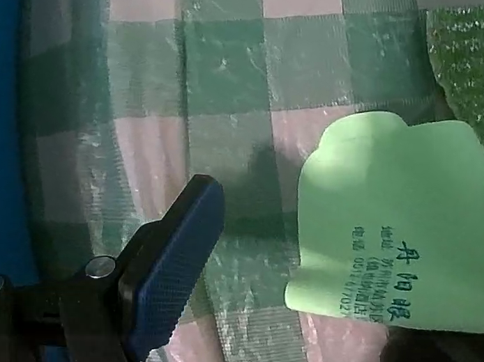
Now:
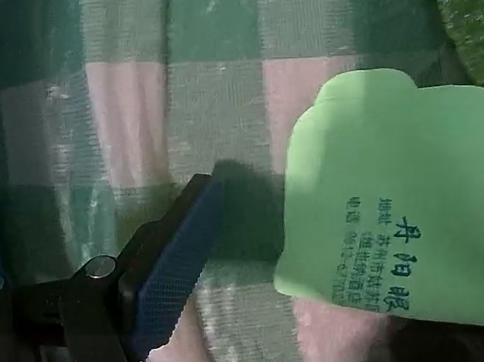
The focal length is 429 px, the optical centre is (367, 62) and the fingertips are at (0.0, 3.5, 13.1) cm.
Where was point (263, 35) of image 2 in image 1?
[271, 90]
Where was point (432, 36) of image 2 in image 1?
[425, 85]
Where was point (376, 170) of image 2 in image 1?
[377, 202]
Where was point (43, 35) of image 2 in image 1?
[74, 88]
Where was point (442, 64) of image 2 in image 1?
[434, 110]
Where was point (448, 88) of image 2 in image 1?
[435, 124]
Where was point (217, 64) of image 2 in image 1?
[231, 116]
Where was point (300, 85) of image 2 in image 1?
[304, 132]
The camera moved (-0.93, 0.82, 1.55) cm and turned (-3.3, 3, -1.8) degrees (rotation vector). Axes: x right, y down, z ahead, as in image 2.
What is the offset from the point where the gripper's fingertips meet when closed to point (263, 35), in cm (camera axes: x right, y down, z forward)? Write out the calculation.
Same point in image 1: (271, 90)
Lens distortion: small
With the camera's turn undone = (271, 90) rotated by (3.3, -3, 1.8) degrees = (247, 62)
Disparity in y = 62 - 35 = 27 px
Pixels from centre = 62 - 62 = 0 px
Depth = (focal length * move down - pixels from centre * move ahead) / disparity = (429 * 0.82 - 0 * 1.55) / 27 = (351.78 - 0) / 27 = 351.78 / 27 = 13.0 cm
Right of the camera = (x - centre x) * depth / focal length = (263 - 367) * 13.0 / 429 = -3.2 cm
Down from the camera = (y - centre y) * depth / focal length = (35 - 62) * 13.0 / 429 = -0.8 cm
Offset = (right, down, depth) - fingertips = (-3.2, -0.8, 13.0) - (0.0, 3.5, 13.1) = (-3.2, -4.3, -0.1) cm
Between the fingers? no
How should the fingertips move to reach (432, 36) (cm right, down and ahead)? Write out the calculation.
Same point in image 1: (425, 85)
Lens distortion: small
With the camera's turn undone = (425, 85) rotated by (3.3, -3, 1.8) degrees = (402, 62)
Disparity in x = 402 - 432 = -30 px
Pixels from centre = 402 - 367 = 35 px
Depth = (focal length * move right - pixels from centre * move ahead) / disparity = (429 * (-0.93) - 35 * 1.55) / (-30) = (-398.97 - 54.25) / (-30) = -453.22 / (-30) = 15.1 cm
Right of the camera = (x - centre x) * depth / focal length = (432 - 367) * 15.1 / 429 = 2.3 cm
Down from the camera = (y - centre y) * depth / focal length = (36 - 62) * 15.1 / 429 = -0.9 cm
Offset = (right, down, depth) - fingertips = (2.3, -0.9, 15.1) - (0.0, 3.5, 13.1) = (2.3, -4.4, 2.0) cm
Between the fingers? no
